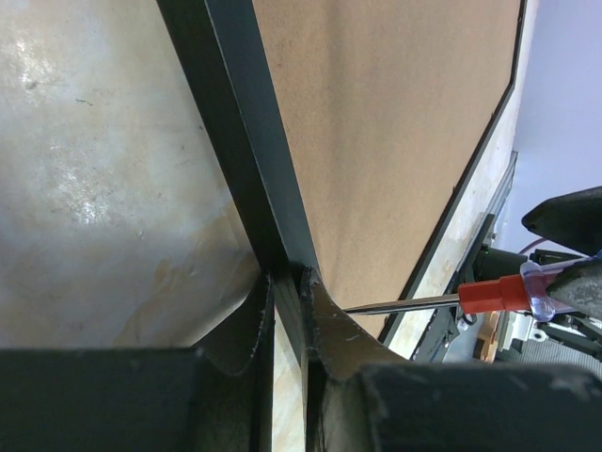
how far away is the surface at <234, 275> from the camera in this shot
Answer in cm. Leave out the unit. 13.8
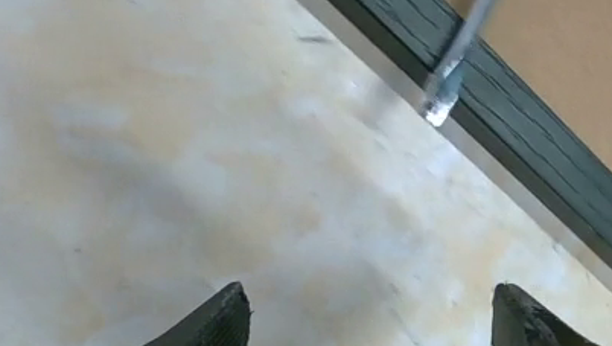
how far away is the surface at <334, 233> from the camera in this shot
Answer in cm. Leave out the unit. 16.8
